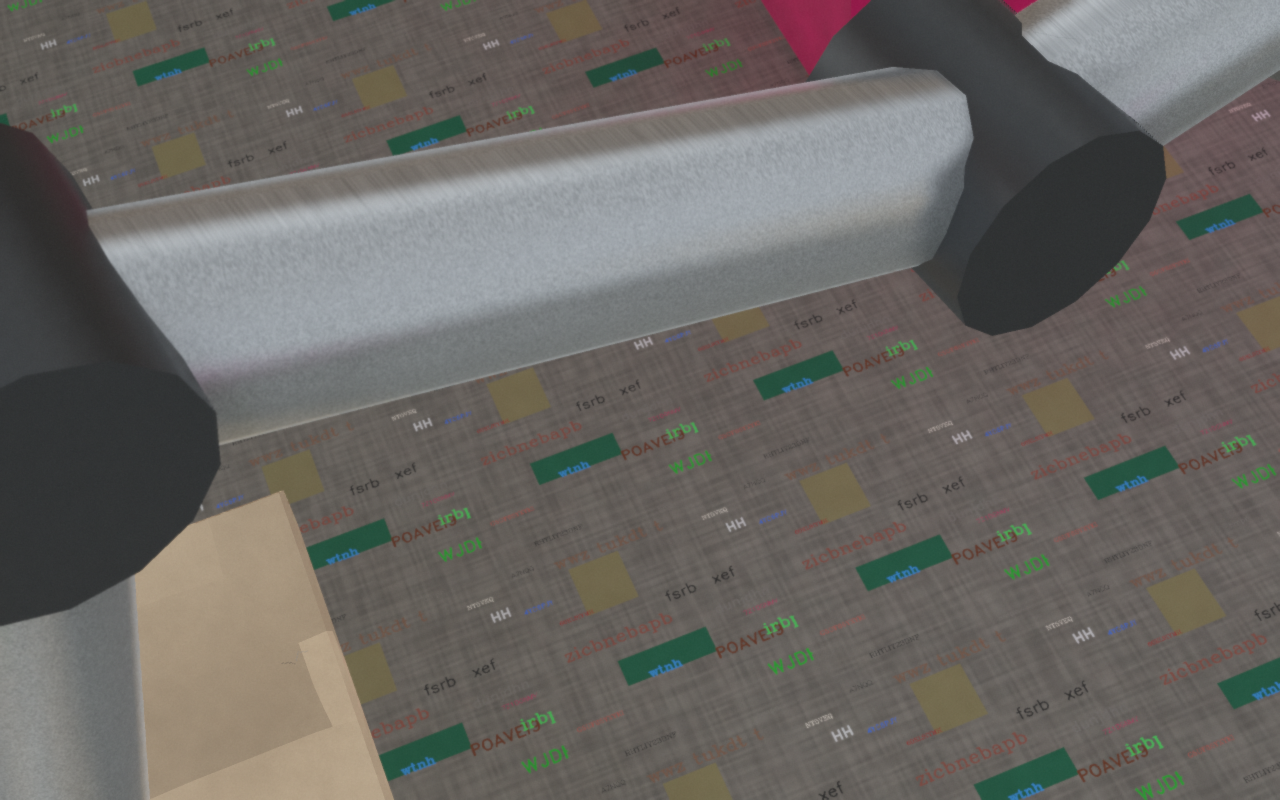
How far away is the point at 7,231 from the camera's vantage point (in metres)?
0.293

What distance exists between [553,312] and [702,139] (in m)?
0.047

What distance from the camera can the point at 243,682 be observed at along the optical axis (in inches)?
29.18

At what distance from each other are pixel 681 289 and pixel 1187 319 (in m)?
1.399

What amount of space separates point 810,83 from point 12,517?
185 mm

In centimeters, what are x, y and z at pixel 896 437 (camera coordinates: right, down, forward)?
(21.1, 3.1, 164.1)

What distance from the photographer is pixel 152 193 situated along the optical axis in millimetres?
1871

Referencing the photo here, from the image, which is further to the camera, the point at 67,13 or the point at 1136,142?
the point at 67,13

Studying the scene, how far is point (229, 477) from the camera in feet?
5.494

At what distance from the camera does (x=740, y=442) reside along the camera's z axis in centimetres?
165.1

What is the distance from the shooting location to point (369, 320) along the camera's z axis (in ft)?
1.062

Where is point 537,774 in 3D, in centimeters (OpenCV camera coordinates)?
(-7.7, 28.1, 149.3)

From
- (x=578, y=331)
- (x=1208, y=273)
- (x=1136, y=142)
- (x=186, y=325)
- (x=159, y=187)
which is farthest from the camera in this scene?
(x=159, y=187)

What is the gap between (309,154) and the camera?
1883 millimetres

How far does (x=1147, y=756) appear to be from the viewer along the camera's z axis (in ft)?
4.791

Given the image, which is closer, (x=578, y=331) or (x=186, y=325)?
(x=186, y=325)

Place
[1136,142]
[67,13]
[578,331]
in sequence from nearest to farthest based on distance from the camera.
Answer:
[578,331], [1136,142], [67,13]

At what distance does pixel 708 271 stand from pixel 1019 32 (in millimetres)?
100

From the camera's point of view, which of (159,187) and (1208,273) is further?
(159,187)

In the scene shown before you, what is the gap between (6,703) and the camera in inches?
13.31

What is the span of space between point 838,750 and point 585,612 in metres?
0.230

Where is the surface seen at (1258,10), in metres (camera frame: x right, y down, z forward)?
(0.129, -0.081, 0.416)

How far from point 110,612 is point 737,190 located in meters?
0.134
